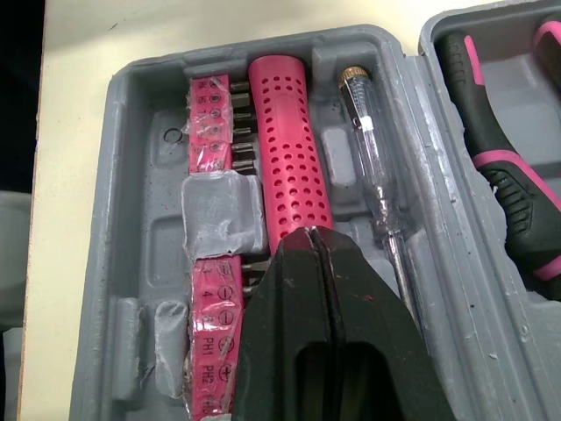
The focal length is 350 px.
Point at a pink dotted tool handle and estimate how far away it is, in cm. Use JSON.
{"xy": [285, 150], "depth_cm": 12.1}
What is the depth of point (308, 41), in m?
0.137
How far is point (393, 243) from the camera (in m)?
0.111
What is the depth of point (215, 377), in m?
0.099
